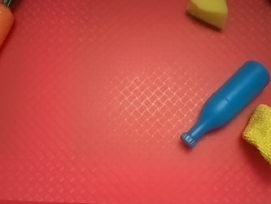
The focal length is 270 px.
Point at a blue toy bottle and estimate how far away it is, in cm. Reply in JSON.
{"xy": [227, 103], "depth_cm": 27.2}
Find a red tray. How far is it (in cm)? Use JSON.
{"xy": [92, 155], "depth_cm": 30.6}
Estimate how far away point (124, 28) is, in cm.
32.0
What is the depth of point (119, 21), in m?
0.32
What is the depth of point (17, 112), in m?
0.31
